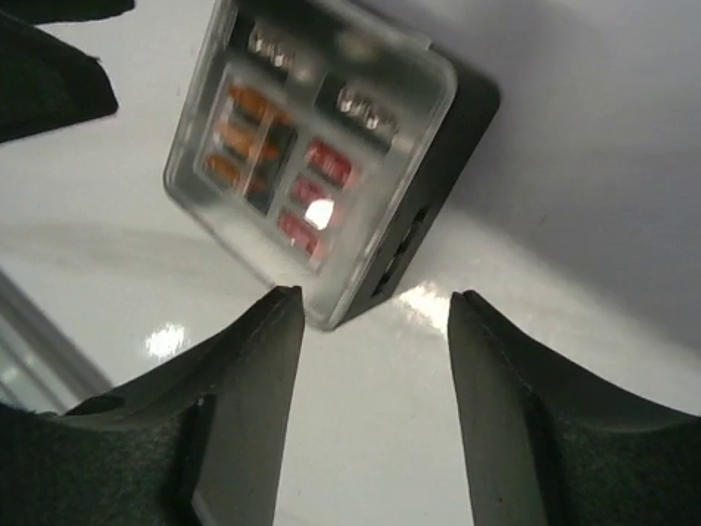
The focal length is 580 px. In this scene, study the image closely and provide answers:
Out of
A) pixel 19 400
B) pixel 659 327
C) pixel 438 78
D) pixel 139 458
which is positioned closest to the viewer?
pixel 139 458

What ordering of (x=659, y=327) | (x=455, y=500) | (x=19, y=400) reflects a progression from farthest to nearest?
(x=19, y=400), (x=455, y=500), (x=659, y=327)

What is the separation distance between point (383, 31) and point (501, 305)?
3.96 inches

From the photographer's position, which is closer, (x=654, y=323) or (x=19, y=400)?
(x=654, y=323)

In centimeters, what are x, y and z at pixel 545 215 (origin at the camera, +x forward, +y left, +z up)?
(19.1, -6.5, 1.6)

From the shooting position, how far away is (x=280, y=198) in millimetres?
192

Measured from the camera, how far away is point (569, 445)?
50 mm

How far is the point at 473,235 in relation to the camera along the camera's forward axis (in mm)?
205

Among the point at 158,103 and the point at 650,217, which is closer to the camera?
the point at 650,217

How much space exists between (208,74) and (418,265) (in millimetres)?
100

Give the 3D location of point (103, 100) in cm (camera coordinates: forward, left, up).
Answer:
(13.8, 5.7, 3.8)

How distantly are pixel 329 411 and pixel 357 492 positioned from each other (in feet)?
0.119

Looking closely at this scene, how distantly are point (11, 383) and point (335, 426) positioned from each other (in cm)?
24.1

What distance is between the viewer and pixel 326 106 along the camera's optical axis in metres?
0.177

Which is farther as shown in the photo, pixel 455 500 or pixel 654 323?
pixel 455 500

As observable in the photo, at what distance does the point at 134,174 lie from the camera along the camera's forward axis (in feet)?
0.937

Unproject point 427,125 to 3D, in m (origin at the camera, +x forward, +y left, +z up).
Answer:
(0.163, -0.022, 0.038)

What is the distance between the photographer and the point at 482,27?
0.189m

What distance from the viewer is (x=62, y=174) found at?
1.035 feet

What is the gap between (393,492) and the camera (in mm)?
245

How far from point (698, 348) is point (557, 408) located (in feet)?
0.434

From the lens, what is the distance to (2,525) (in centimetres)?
4.8

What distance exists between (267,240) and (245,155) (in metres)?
0.030
